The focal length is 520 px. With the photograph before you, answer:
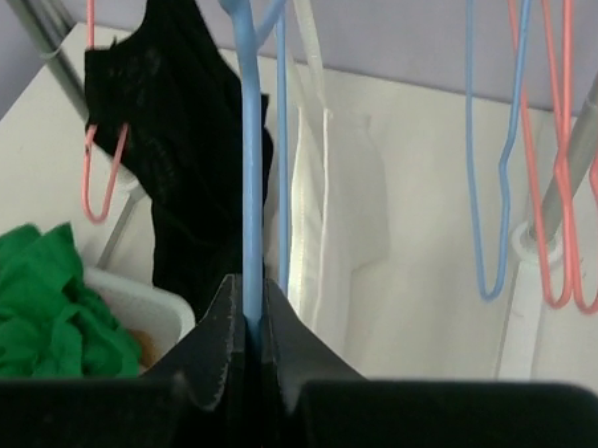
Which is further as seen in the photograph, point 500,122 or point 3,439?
point 500,122

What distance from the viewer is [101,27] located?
2.996ft

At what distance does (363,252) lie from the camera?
24.84 inches

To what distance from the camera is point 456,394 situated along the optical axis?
1.35 inches

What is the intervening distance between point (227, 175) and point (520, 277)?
13.58 inches

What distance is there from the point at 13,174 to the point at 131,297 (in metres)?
0.38

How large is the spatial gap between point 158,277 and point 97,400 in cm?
58.7

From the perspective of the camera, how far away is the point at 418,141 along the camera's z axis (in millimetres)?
716

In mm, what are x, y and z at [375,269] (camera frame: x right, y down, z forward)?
(91, 55, 634)

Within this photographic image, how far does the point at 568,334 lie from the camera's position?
22.58 inches

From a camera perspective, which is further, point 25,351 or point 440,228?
point 440,228

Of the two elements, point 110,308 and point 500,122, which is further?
point 500,122

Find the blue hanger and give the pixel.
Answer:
(252, 162)

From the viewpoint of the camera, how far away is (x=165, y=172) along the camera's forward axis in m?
0.52

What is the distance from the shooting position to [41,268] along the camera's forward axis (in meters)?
0.53

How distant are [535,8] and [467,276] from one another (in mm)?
309

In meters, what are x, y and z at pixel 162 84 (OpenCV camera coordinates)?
(-0.124, -0.127, 0.462)

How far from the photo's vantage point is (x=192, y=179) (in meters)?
0.55
